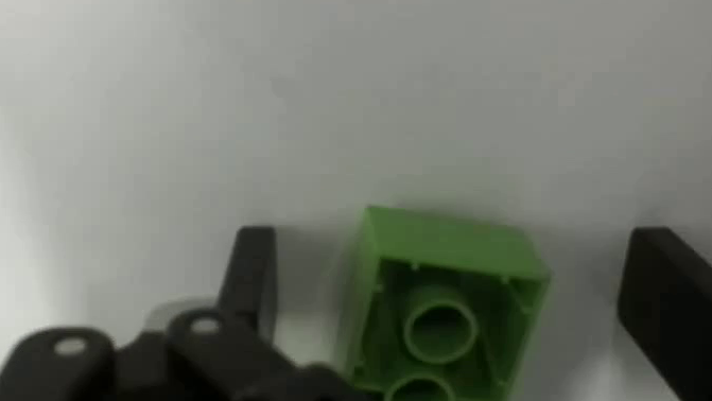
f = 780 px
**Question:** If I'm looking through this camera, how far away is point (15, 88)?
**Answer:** about 0.142 m

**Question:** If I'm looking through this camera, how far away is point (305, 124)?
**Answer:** about 0.148 m

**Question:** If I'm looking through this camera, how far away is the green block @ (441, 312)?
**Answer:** about 0.145 m

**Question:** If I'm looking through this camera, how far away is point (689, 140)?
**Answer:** about 0.155 m

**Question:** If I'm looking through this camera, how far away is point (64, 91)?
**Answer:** about 0.142 m

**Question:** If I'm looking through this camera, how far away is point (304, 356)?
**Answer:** about 0.169 m

